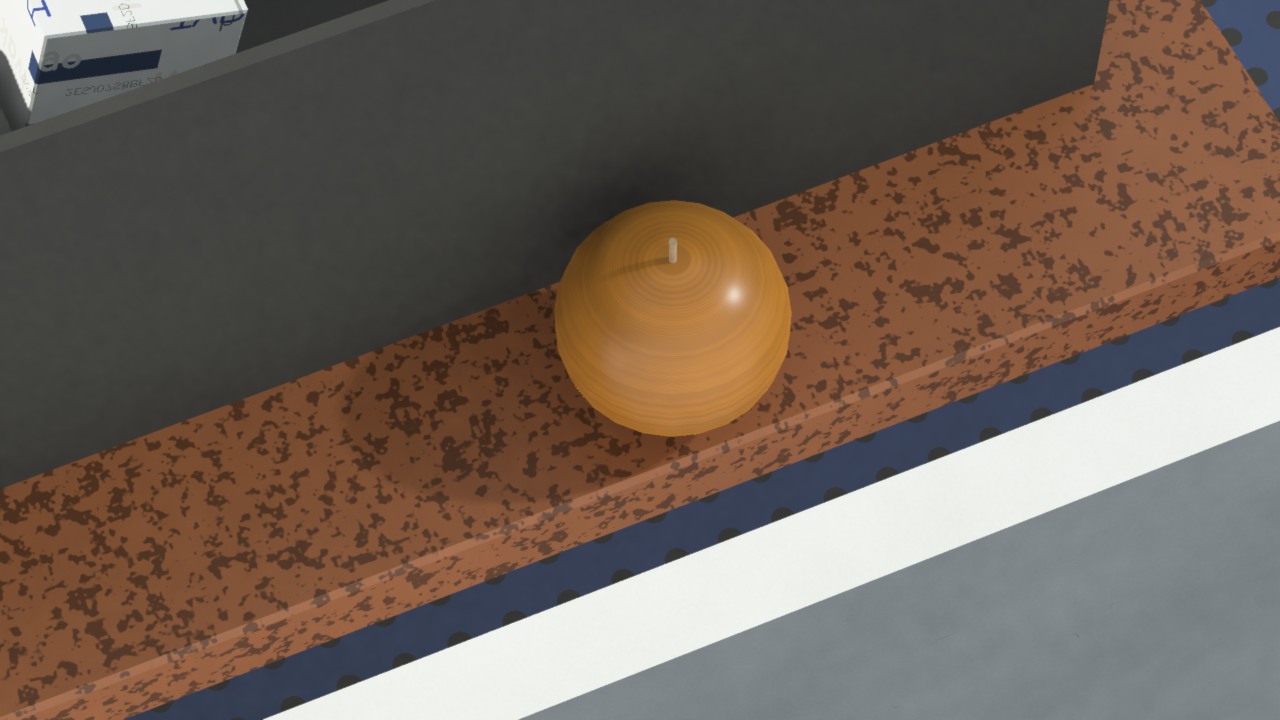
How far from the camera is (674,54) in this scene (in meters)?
1.015

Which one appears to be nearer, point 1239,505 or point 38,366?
point 1239,505

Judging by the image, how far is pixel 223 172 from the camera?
3.174 feet

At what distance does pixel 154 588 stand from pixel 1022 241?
307mm

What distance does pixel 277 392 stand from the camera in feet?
3.522

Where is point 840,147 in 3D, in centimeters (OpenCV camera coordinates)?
(6.6, -7.0, 110.0)

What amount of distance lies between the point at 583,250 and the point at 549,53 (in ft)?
0.245

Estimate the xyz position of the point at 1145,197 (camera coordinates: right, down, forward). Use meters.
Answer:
(0.169, -0.054, 1.111)

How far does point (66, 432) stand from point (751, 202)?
23.8cm

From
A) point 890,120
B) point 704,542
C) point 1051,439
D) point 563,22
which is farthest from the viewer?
point 704,542

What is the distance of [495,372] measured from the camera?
3.533 feet

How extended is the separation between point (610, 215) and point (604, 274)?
0.189ft

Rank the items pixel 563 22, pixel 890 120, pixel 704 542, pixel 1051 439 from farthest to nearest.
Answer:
1. pixel 704 542
2. pixel 890 120
3. pixel 563 22
4. pixel 1051 439

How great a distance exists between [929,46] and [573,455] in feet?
0.574

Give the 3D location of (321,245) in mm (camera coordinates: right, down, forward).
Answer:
(-98, -35, 1019)

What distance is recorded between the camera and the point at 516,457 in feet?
3.480

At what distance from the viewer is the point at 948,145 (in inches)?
44.17

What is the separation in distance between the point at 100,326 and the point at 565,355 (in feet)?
0.471

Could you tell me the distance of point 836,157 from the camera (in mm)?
1104

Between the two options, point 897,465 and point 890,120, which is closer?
point 890,120

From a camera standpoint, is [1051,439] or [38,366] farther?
[38,366]

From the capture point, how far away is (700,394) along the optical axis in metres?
1.019

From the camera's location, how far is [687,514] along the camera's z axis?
1768 mm
